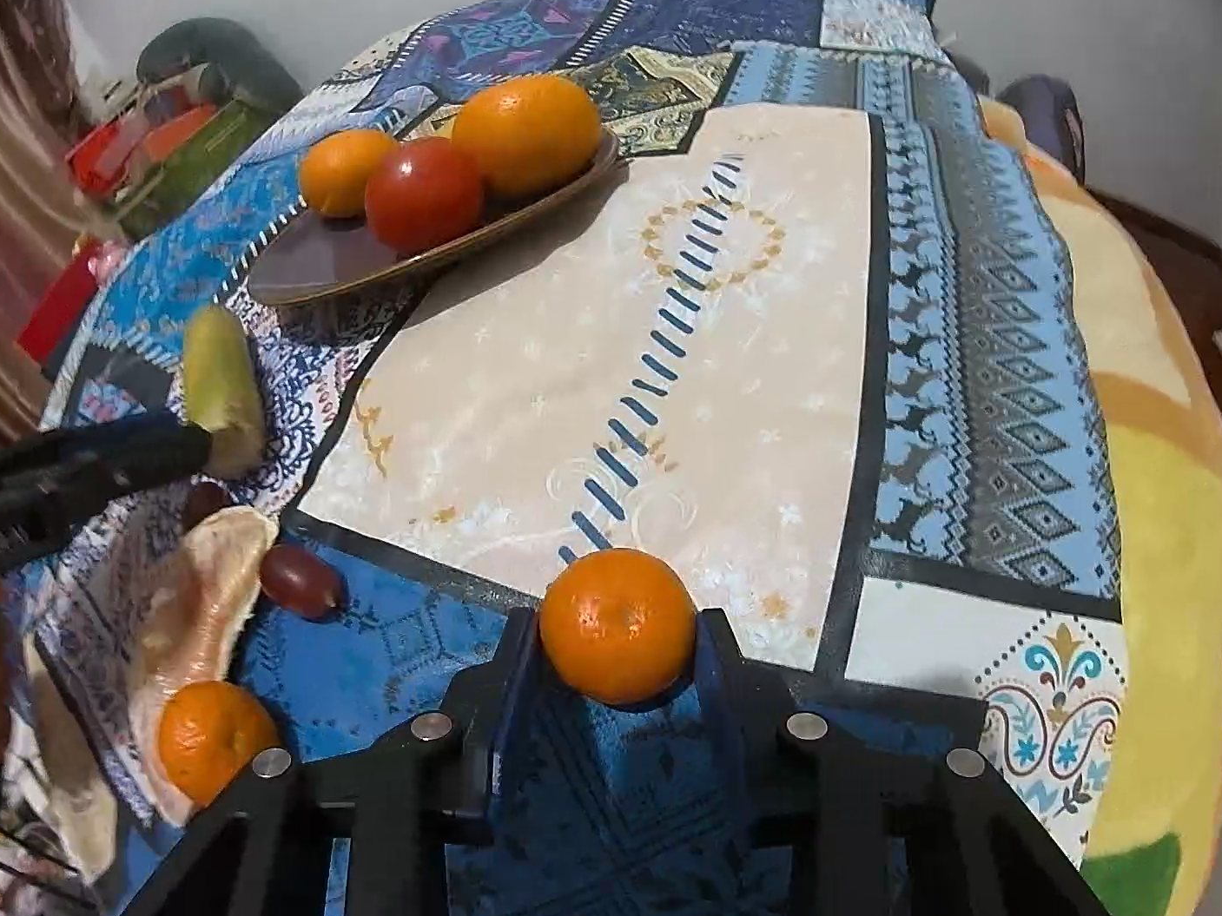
Which direction, right or left, is a sideways-moving arm going if it passes over the tomato at pixel x=425, y=195 before the small orange at pixel x=617, y=625?
Answer: right
If the image were rotated by two quarter turns, would the tomato at pixel x=425, y=195 sit on the right or left?
Answer: right
